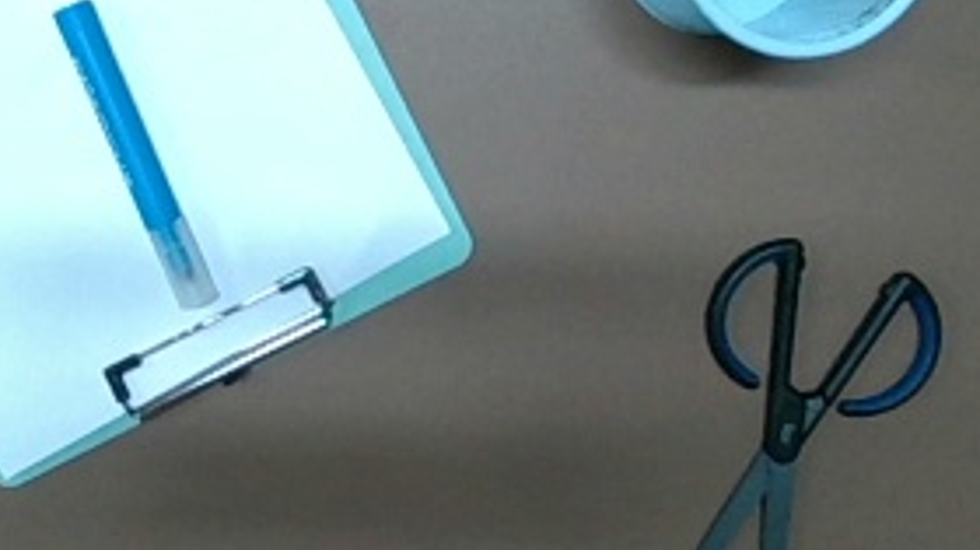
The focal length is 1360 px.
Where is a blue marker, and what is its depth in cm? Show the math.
Location: (85, 29)
Endpoints: (71, 5), (202, 307)
Apparent size = √((202 - 71)² + (307 - 5)²) = 329 px
Physical size ≈ 13.0 cm
Distance = focal length × physical size / apparent size = 1360 × 13.0 / 329 = 53.7 cm
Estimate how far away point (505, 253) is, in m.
0.554
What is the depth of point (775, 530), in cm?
57.4
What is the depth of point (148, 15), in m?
0.532
